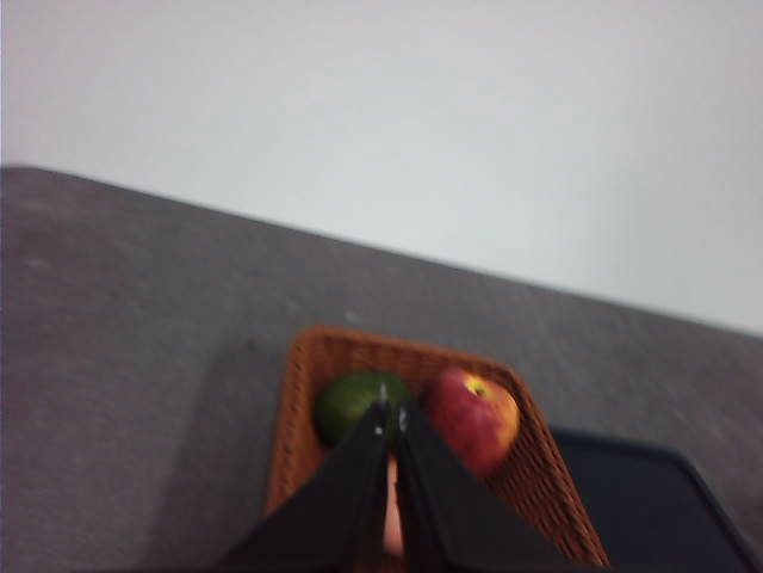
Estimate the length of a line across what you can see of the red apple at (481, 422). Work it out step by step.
True size ≈ 7.2 cm
Opposite edges: (440, 374), (507, 451)
Size in pixels = √((507 - 440)² + (451 - 374)²) = 102 px
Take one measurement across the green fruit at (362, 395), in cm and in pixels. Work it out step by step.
True size ≈ 6.8 cm
Opposite edges: (315, 425), (394, 375)
Size in pixels = √((394 - 315)² + (425 - 375)²) = 93 px
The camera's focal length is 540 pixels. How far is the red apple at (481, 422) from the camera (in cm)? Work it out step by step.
Depth = focal length · true size / size in pixels = 540 · 7.2 / 102 = 38.1 cm
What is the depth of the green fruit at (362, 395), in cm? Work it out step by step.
Depth = focal length · true size / size in pixels = 540 · 6.8 / 93 = 39.5 cm
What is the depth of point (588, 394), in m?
0.594
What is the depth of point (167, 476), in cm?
35.3
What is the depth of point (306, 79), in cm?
64.4
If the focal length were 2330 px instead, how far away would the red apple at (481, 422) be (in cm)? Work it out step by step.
Depth = focal length · true size / size in pixels = 2330 · 7.2 / 102 = 164.5 cm
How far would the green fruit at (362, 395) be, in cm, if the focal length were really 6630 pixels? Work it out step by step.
Depth = focal length · true size / size in pixels = 6630 · 6.8 / 93 = 484.8 cm
